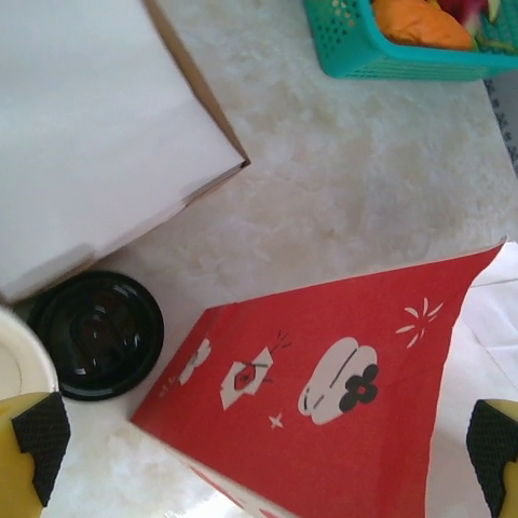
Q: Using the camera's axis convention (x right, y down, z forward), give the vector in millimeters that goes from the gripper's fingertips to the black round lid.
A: (-119, 9, 206)
